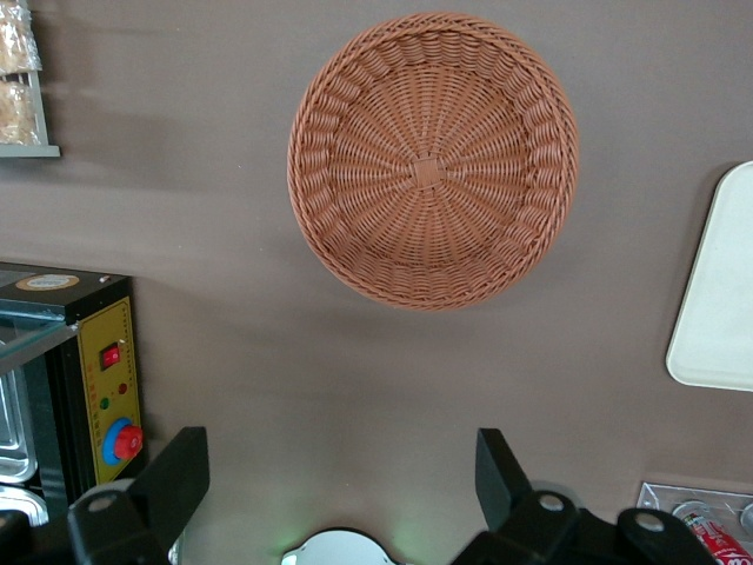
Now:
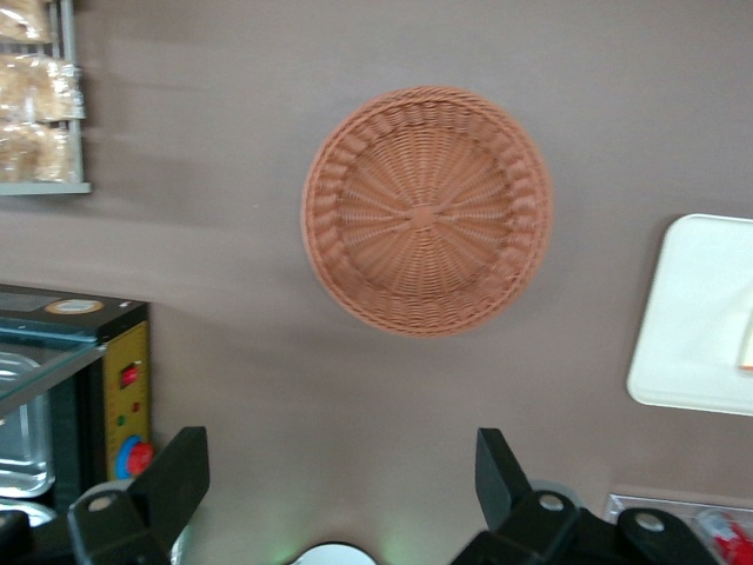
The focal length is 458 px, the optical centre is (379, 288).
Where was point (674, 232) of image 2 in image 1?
[727, 184]
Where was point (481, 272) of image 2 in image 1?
[496, 236]
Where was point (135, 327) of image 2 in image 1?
[116, 304]
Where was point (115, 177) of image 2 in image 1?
[86, 138]
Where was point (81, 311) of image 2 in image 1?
[54, 287]
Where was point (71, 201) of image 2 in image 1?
[41, 167]
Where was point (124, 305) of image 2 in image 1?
[103, 280]
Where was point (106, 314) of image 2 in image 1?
[80, 290]
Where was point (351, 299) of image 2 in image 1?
[346, 269]
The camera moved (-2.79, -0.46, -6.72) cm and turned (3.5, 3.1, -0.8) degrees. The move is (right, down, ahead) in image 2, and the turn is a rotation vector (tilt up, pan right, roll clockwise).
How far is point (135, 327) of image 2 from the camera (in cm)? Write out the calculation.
Match in image 1: (116, 304)
Lens distortion: small
Without the rotation = (116, 304) rotated by (-3.5, -3.1, 0.8) degrees = (80, 329)
Shift in x = 80 − 135 = -55 px
Pixels from centre = 80 − 379 = -299 px
Depth = (focal length × move right − pixels from centre × move ahead) / shift = (458 × (-2.79) − (-299) × (-6.72)) / (-55) = (-1277.82 − 2009.28) / (-55) = -3287.1 / (-55) = 59.8 cm
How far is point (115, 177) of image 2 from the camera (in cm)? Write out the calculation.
Match in image 1: (86, 138)
Lens distortion: small
Without the rotation = (86, 138) rotated by (-3.5, -3.1, 0.8) degrees = (58, 159)
Shift in x = 58 − 115 = -57 px
Pixels from centre = 58 − 379 = -321 px
Depth = (focal length × move right − pixels from centre × move ahead) / shift = (458 × (-2.79) − (-321) × (-6.72)) / (-57) = (-1277.82 − 2157.12) / (-57) = -3434.94 / (-57) = 60.3 cm
